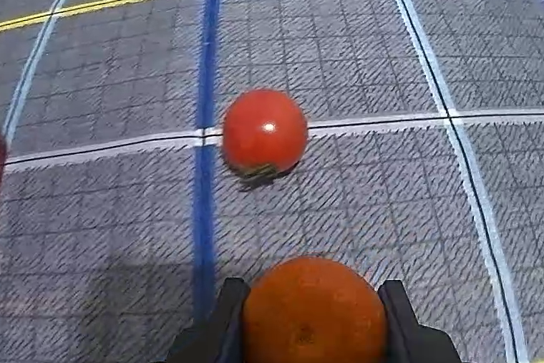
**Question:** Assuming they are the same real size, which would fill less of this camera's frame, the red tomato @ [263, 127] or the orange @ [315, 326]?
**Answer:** The red tomato

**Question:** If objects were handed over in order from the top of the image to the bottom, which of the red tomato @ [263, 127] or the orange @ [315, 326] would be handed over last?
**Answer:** The orange

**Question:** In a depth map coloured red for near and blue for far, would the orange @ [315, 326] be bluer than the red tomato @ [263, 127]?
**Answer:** No

